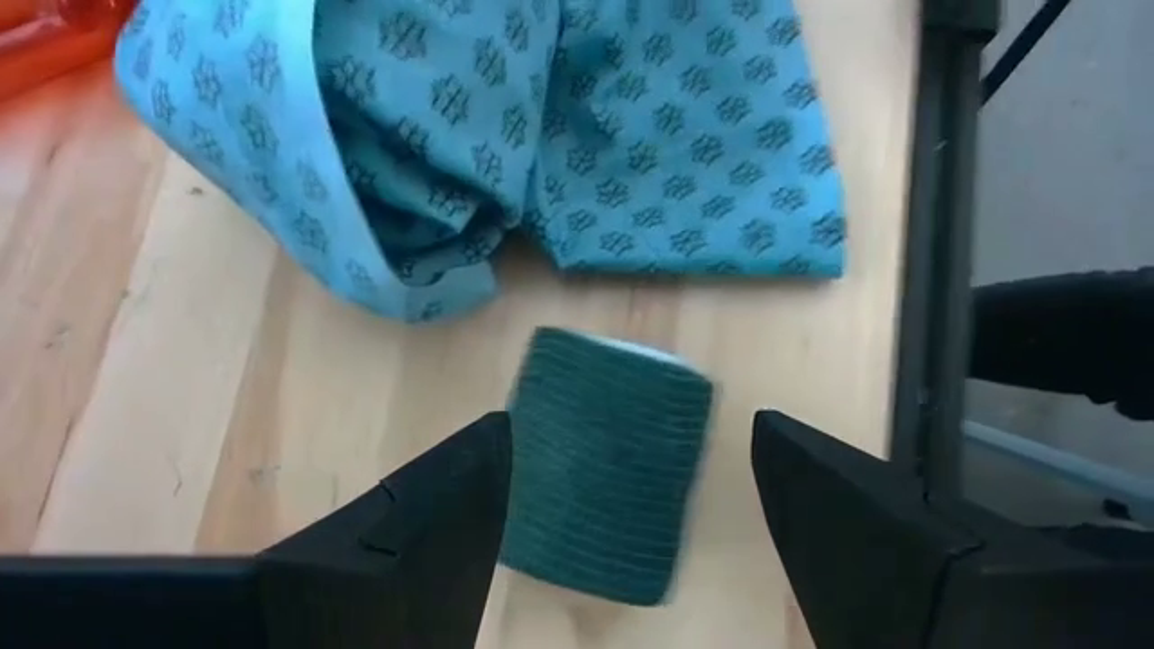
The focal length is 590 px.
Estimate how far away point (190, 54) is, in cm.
11.5
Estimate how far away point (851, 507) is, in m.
0.074
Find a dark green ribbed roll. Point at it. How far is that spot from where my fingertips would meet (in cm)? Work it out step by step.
Where the fingertips would meet: pixel (636, 431), depth: about 11.0 cm
Dark green ribbed roll: pixel (604, 458), depth: about 14.9 cm
Ahead = object depth - fingertip depth = 14.9 - 11.0 = 3.9 cm
Right of the fingertips: about -0.4 cm
Down from the fingertips: about 1.4 cm
Total distance = sqrt(ahead^2 + right^2 + down^2) = sqrt(3.9^2 + (-0.4)^2 + 1.4^2) = 4.2 cm
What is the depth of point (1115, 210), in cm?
97.7
